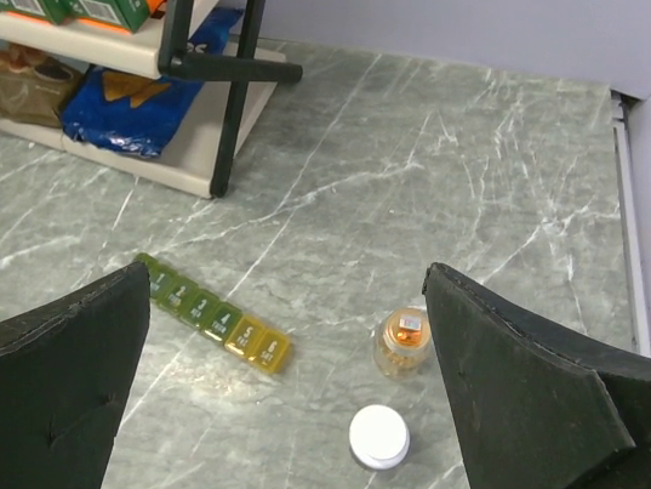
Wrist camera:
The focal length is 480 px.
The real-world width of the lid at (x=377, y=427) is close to 1.9 inches.
